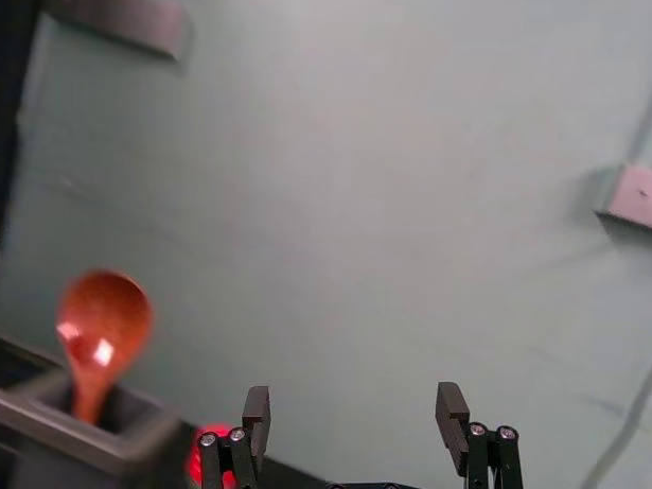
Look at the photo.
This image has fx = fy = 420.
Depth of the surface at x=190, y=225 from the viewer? Approximately 80.8cm.
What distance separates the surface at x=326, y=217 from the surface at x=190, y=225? Approximately 26.5cm.
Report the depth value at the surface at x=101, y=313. Approximately 28.4cm.
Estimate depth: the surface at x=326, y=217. Approximately 77.8cm.
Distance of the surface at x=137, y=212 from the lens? Approximately 81.7cm.
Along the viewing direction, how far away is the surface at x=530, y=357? Approximately 76.0cm.
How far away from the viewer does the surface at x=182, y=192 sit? Approximately 80.3cm.
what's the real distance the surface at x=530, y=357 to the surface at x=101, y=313 Approximately 72.9cm.
